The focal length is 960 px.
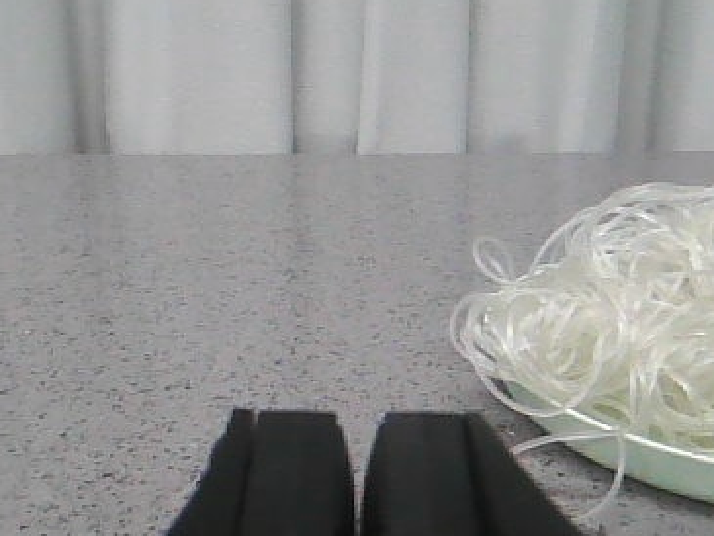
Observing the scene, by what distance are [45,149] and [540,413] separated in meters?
0.521

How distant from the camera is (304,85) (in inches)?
28.45

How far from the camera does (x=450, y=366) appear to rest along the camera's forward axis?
376 mm

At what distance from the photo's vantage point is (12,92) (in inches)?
27.42

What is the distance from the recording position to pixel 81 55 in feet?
2.374

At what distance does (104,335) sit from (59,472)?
10.9cm

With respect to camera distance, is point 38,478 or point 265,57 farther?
point 265,57

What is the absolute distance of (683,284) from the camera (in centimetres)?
33.5

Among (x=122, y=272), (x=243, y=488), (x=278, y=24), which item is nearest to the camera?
(x=243, y=488)

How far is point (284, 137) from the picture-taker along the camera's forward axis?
0.719 m

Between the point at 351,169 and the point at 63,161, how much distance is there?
211 mm

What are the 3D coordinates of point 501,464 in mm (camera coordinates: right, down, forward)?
(15, 21, 102)

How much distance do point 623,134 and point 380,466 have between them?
674 mm

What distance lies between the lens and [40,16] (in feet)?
2.262

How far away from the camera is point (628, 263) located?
35.1 centimetres

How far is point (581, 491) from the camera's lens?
294mm

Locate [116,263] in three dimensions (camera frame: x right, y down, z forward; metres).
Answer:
(-0.123, -0.003, 0.491)

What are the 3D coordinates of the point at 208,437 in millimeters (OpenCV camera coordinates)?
(-50, 57, 325)

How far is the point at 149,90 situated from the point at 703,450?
1.729 ft

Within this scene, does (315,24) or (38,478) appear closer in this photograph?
(38,478)

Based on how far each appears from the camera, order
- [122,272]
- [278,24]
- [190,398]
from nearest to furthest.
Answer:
[190,398] < [122,272] < [278,24]

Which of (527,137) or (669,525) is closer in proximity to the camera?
(669,525)

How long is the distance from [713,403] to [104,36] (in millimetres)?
549
